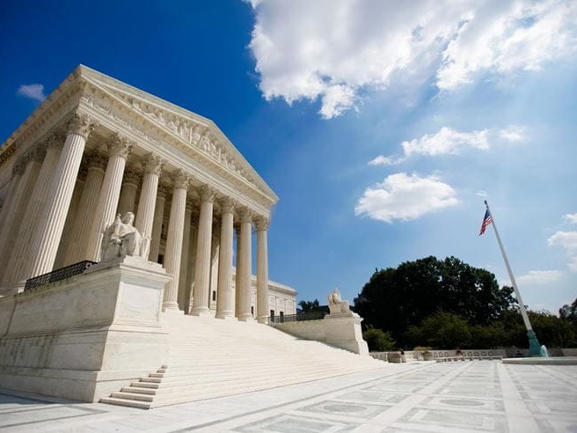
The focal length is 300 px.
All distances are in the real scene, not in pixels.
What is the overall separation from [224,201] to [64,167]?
40.4 feet

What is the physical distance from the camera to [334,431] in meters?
4.32

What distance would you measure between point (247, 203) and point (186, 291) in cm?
925

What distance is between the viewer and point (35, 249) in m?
12.9

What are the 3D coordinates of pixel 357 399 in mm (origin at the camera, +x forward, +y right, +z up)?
(7058, 1547, -4177)

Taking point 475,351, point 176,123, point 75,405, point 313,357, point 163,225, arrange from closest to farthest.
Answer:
point 75,405 < point 313,357 < point 176,123 < point 163,225 < point 475,351

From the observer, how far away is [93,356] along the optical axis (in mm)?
7496

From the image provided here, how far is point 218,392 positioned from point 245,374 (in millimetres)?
1988

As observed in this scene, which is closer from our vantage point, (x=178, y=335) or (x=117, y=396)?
(x=117, y=396)

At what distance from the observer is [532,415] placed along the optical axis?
4.98 m

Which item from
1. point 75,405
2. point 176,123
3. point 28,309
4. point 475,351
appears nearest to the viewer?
point 75,405

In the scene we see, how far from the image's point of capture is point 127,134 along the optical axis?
1795 cm

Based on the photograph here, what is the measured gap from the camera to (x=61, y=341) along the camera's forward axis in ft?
28.0

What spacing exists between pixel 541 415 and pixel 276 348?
37.8 feet

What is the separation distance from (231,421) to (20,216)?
18.8m

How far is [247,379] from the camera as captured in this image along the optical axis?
30.2 ft

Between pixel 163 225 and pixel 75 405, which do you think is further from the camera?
pixel 163 225

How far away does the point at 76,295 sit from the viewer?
9241mm

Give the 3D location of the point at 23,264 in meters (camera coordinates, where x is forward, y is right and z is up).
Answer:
(13.32, -12.37, -2.23)

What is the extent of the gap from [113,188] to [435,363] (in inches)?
995

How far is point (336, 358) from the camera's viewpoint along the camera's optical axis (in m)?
16.1

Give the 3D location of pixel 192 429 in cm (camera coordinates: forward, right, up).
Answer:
(455, -149, -325)

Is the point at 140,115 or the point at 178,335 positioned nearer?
the point at 178,335
